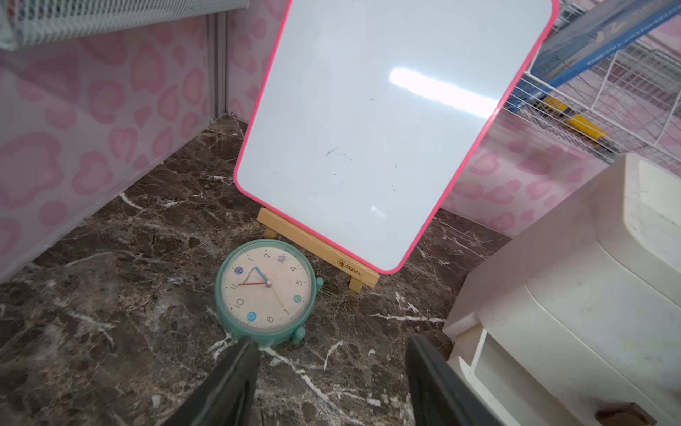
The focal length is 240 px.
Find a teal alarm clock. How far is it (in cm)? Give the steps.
Position in the image: (265, 291)
Endpoints: (217, 275), (312, 309)
Apparent span = √((312 − 217)² + (309 − 275)²) = 101 px
Physical span ≈ 12.0 cm
Depth = focal length × physical span / apparent span = 240 × 12.0 / 101 = 28.5 cm
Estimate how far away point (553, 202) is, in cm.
56.4
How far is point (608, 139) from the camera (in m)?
0.35
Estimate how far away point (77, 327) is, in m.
0.24
